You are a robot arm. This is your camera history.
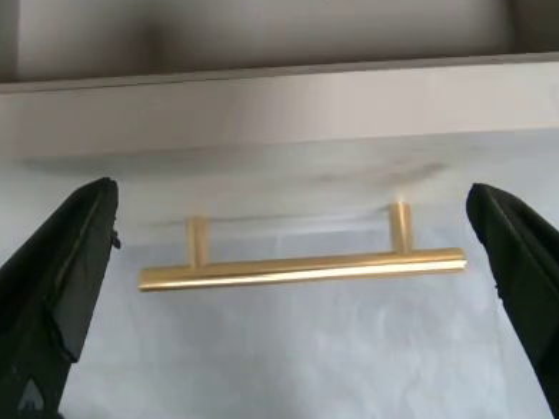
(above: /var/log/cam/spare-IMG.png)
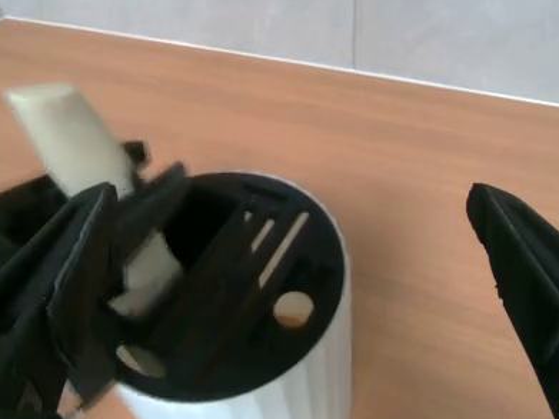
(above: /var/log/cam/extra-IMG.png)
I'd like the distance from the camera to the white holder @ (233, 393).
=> I'd say 223 millimeters.
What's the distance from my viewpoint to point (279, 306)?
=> 254 millimeters from the camera.
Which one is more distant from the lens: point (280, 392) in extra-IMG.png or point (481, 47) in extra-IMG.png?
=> That would be point (481, 47) in extra-IMG.png.
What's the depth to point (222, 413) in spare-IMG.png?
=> Depth: 678 millimeters.
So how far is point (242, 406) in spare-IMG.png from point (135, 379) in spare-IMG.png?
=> It's about 161 millimeters.
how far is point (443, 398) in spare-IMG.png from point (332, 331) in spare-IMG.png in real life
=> I'd say 188 millimeters.
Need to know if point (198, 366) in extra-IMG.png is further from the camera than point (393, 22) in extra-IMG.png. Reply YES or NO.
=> NO.
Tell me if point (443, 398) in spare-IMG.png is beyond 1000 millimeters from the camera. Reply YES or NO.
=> NO.
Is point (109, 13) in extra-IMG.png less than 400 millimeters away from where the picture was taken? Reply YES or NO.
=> NO.
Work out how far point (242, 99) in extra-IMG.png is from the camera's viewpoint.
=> Around 749 millimeters.
